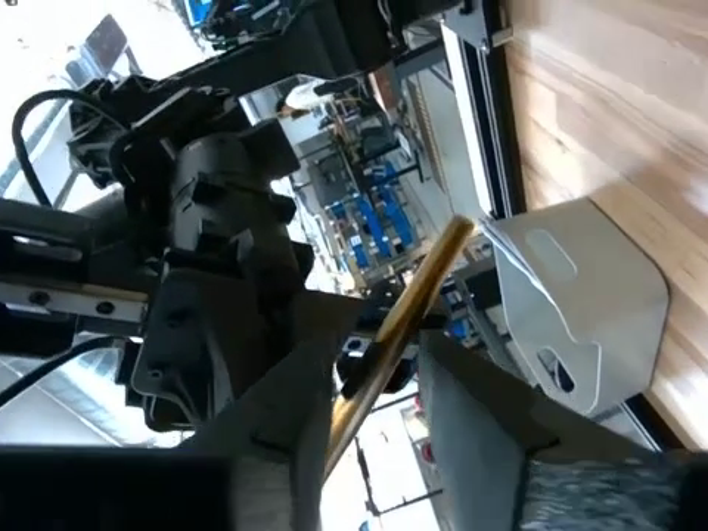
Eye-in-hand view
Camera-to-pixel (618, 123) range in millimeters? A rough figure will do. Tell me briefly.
It's roughly 331 mm from the lens.
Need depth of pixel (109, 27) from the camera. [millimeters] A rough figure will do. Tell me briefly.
About 3776 mm.
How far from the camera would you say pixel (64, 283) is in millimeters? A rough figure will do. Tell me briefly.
Maybe 160 mm.
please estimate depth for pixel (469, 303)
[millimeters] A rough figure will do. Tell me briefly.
About 3911 mm.
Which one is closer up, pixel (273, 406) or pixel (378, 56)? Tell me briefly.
That's pixel (273, 406).
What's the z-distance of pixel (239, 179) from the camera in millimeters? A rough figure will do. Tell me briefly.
About 230 mm from the camera.
